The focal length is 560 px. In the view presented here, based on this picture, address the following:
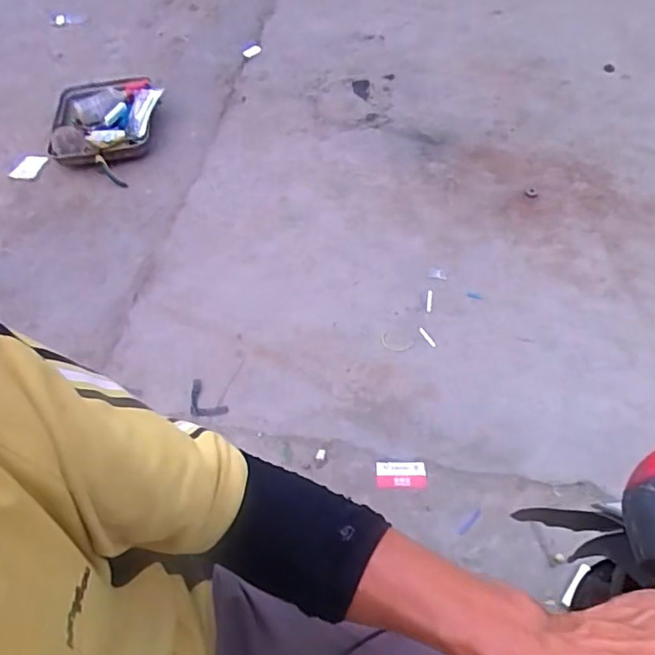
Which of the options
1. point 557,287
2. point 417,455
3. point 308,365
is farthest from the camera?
point 557,287

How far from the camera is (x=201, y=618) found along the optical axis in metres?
0.525

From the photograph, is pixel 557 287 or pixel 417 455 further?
pixel 557 287

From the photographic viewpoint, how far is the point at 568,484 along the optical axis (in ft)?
3.285

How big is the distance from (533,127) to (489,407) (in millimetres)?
890

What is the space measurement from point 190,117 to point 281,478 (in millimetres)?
1371

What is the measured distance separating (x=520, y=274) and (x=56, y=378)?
1154mm

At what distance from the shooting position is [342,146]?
1.529m

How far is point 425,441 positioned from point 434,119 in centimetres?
95.2

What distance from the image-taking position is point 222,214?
4.476 ft

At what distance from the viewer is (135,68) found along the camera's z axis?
170.7 cm

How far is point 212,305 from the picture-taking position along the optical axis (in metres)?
1.181

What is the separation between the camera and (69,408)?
307 mm

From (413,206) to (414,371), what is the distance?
45.2cm

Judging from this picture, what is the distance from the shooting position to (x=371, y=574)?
37.4 cm

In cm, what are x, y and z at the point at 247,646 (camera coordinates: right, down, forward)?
(-7.1, 28.2, 49.4)

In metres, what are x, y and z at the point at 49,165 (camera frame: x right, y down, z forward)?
(-0.696, -0.406, 1.402)

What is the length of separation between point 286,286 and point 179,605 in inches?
32.01

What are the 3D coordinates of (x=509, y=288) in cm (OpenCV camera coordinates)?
(41.2, -8.8, 126.0)

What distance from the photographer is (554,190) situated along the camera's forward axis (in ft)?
4.620

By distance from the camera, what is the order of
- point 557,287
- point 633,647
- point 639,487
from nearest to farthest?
point 633,647, point 639,487, point 557,287

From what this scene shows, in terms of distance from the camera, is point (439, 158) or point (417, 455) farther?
point (439, 158)
